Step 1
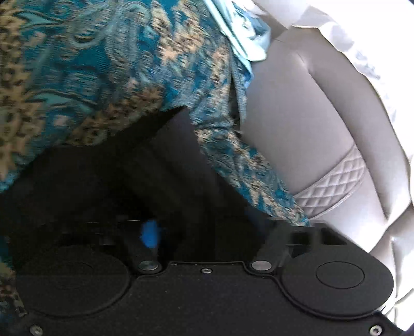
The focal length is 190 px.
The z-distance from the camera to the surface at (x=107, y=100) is 137 millimetres.
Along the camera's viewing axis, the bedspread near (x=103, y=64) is 120 millimetres out.
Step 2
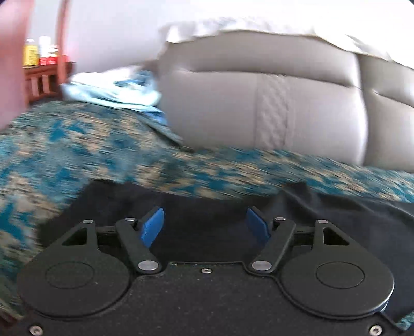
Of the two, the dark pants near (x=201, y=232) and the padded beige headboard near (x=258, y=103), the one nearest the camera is the dark pants.
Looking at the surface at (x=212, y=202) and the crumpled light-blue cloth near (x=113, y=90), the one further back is the crumpled light-blue cloth near (x=113, y=90).
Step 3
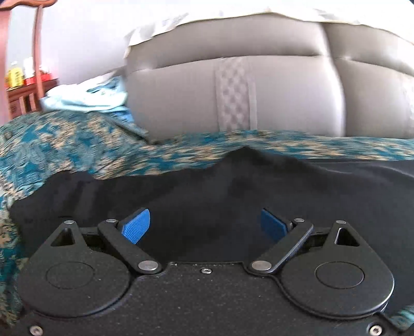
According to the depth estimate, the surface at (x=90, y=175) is 296 millimetres from the camera.
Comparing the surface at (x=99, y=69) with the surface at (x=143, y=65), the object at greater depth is the surface at (x=99, y=69).
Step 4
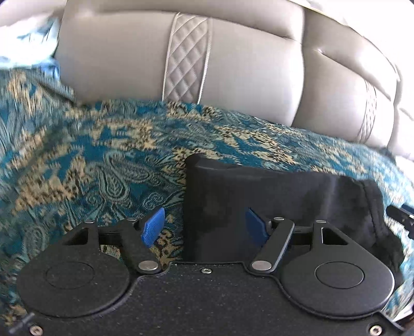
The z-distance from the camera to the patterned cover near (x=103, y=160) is 235 millimetres.
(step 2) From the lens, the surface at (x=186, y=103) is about 542 millimetres away.
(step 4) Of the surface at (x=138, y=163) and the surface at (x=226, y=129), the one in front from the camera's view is the surface at (x=138, y=163).
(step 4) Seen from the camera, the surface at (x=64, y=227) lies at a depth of 150 millimetres.
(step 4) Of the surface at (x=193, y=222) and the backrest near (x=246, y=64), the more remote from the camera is the backrest near (x=246, y=64).
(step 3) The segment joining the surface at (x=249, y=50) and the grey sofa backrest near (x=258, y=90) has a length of 145 millimetres.
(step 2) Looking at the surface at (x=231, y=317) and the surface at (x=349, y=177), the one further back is the surface at (x=349, y=177).
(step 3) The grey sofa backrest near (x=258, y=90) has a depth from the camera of 468 millimetres.
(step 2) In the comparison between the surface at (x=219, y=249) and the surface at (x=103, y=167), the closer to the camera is the surface at (x=219, y=249).
